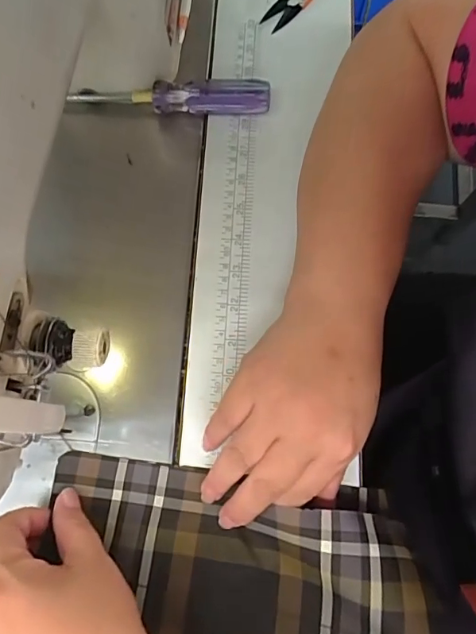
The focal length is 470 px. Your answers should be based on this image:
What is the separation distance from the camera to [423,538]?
458mm

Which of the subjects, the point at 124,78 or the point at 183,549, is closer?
the point at 183,549

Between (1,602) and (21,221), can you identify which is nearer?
(21,221)

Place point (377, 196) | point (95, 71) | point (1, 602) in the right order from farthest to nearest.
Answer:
point (95, 71) → point (377, 196) → point (1, 602)

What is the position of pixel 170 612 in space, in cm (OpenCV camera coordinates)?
(-4.1, 17.9, 29.8)

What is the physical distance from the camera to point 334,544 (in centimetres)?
27.7

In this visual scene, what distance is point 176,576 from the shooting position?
0.994 feet

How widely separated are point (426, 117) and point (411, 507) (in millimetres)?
350

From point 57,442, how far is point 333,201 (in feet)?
0.810

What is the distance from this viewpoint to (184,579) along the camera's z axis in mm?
303

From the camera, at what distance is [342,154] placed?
12.35 inches

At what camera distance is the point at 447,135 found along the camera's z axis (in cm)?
31.9

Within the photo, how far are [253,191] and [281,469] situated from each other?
0.672 feet

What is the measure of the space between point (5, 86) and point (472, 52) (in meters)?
0.267

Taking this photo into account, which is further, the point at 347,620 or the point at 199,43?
the point at 199,43

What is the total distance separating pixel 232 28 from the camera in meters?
0.393

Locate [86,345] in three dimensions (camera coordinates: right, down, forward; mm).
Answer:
(-66, 12, 205)

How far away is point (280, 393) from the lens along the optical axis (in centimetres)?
26.0

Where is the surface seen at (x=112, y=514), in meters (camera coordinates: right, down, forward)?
(-0.081, 0.126, 0.310)

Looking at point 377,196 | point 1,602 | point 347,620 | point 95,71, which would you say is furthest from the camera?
point 95,71

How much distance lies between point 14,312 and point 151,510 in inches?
6.97

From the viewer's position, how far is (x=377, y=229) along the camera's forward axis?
311 millimetres

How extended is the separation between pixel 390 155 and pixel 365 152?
0.017 m
